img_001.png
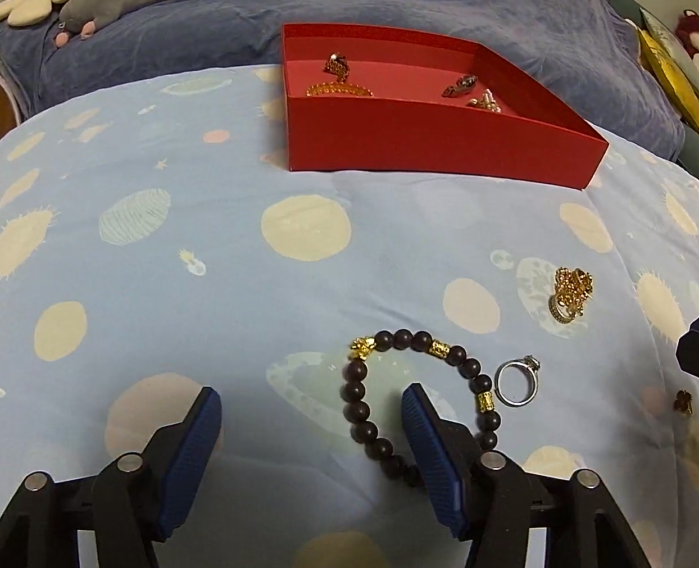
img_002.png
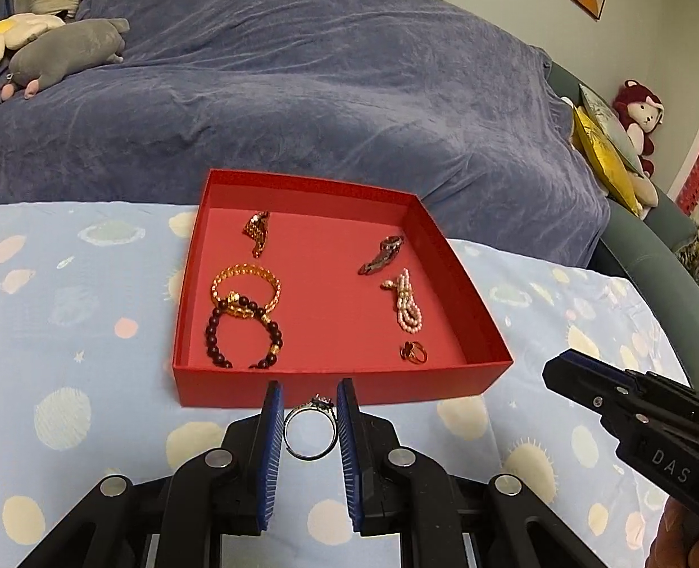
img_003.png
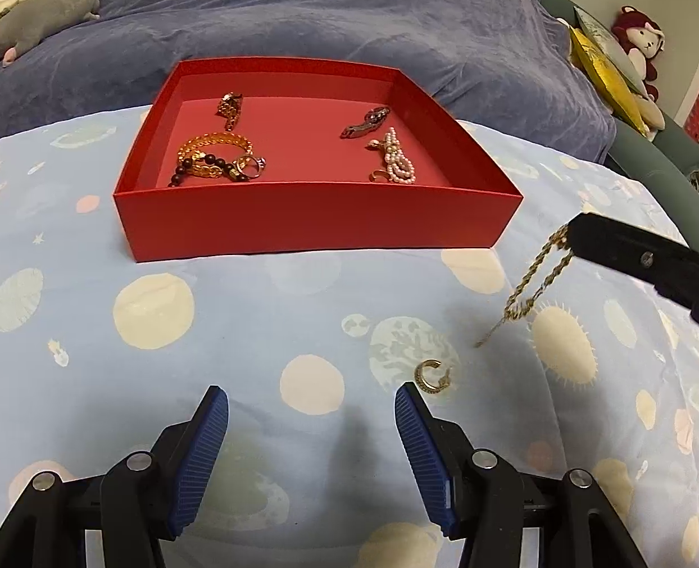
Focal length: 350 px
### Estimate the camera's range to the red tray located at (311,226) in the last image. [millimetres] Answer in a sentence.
It's 186 millimeters away.

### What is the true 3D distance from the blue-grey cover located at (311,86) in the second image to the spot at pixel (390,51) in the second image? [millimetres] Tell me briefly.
Approximately 397 millimeters.

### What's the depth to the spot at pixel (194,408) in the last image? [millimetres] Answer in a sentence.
It's 133 millimeters away.

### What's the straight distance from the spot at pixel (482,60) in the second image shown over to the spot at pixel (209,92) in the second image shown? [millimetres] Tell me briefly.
About 1102 millimeters apart.

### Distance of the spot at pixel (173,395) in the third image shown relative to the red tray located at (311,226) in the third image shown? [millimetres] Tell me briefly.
Around 111 millimeters.

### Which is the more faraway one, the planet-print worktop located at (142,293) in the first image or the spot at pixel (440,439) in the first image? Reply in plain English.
Looks like the planet-print worktop located at (142,293) in the first image.

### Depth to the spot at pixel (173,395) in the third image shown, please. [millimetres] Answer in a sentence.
The spot at pixel (173,395) in the third image shown sits about 134 millimeters away.

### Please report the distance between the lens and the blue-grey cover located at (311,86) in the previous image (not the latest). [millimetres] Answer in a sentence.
The depth is 849 millimeters.

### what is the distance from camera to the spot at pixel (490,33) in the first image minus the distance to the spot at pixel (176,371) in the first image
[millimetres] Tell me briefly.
Roughly 532 millimeters farther from the camera.

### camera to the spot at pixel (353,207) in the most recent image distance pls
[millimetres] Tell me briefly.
182 millimeters.

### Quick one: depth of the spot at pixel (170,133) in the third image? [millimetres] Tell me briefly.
254 millimeters, roughly.

